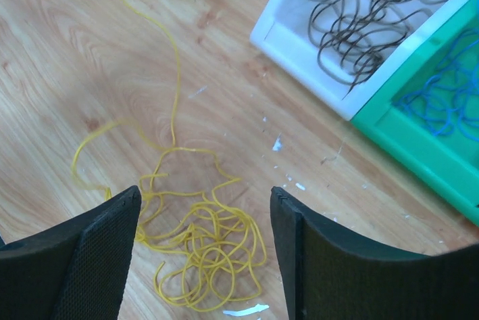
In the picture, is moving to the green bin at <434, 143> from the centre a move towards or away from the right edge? Towards.
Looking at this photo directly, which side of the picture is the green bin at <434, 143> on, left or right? Right.
